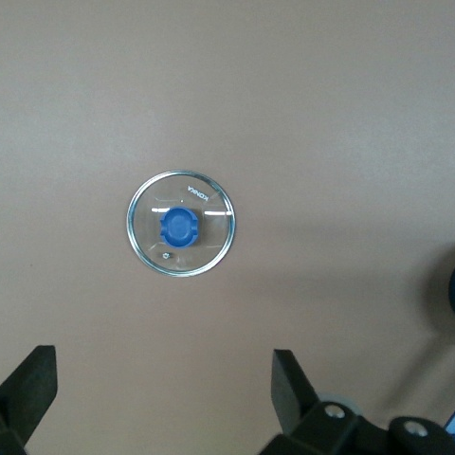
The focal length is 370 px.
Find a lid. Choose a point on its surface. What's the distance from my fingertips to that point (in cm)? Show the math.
Where the fingertips would meet: pixel (164, 370), depth: about 16.4 cm
Lid: pixel (180, 224), depth: about 53.6 cm
Ahead = object depth - fingertip depth = 53.6 - 16.4 = 37.2 cm
Right of the fingertips: about 0.0 cm
Down from the fingertips: about -7.3 cm
Total distance = sqrt(ahead^2 + right^2 + down^2) = sqrt(37.2^2 + 0.0^2 + (-7.3)^2) = 37.9 cm
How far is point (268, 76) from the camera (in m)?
0.56
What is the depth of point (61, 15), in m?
0.56
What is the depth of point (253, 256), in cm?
59.6
